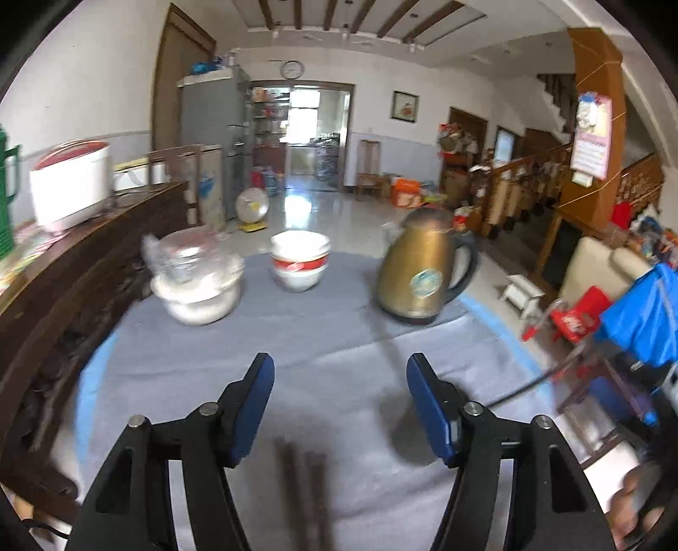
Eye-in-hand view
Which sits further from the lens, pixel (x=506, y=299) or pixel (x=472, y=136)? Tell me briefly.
Given pixel (x=472, y=136) and pixel (x=506, y=299), the farther one from the lens is pixel (x=472, y=136).
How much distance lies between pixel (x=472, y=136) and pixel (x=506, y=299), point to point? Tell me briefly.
The distance separating pixel (x=472, y=136) and pixel (x=506, y=299) is roughly 404 cm.
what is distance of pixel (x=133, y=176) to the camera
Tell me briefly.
In camera coordinates, pixel (x=133, y=176) has a depth of 114 cm.
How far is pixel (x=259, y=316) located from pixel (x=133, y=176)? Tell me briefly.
Straight-line distance, pixel (x=259, y=316) to pixel (x=133, y=176): 152 cm.
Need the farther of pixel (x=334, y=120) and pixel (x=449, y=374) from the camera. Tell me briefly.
When pixel (x=334, y=120) and pixel (x=449, y=374) are compared by camera distance, the farther is pixel (x=334, y=120).
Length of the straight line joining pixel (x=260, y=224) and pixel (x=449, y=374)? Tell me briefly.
The distance separating pixel (x=260, y=224) and pixel (x=449, y=374) is roughly 254 cm.
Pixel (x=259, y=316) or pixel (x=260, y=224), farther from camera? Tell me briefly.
Of the pair pixel (x=259, y=316) and pixel (x=260, y=224), the one farther out is pixel (x=260, y=224).
